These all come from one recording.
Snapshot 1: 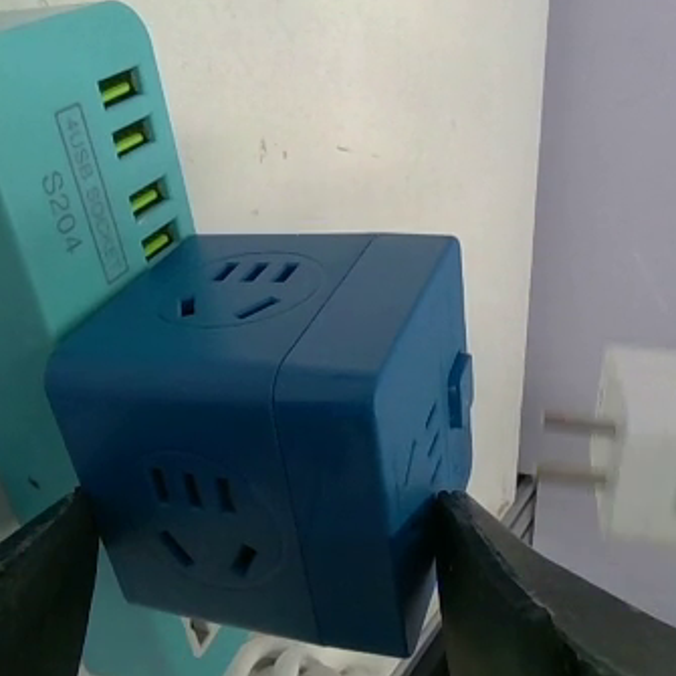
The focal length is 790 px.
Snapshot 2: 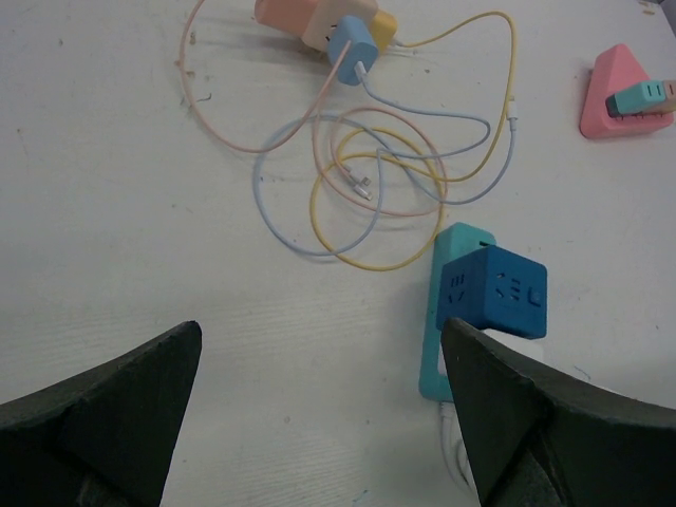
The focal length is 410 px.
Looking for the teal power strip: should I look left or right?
right
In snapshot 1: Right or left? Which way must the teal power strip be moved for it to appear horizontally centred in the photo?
right
